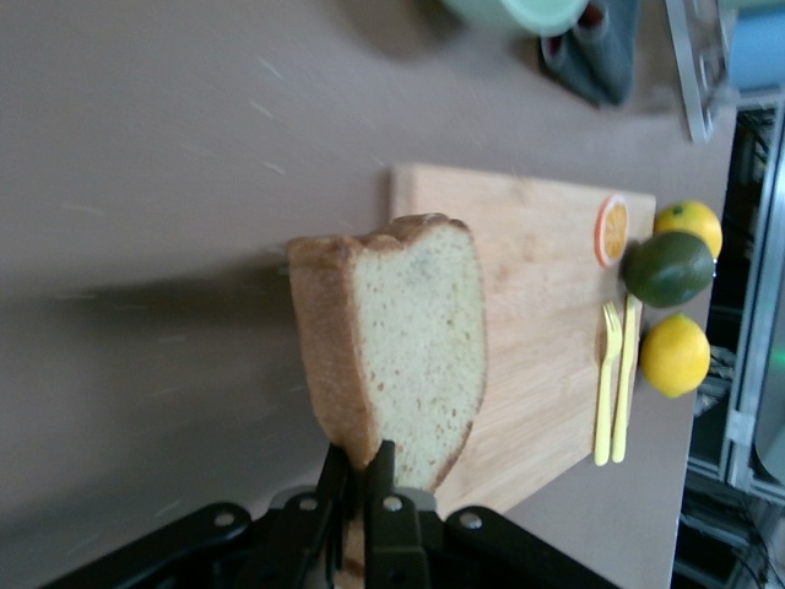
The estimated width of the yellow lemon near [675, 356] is 0.075 metres.
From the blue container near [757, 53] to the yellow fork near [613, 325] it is 0.270 metres.
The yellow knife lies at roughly 0.455 metres from the camera.
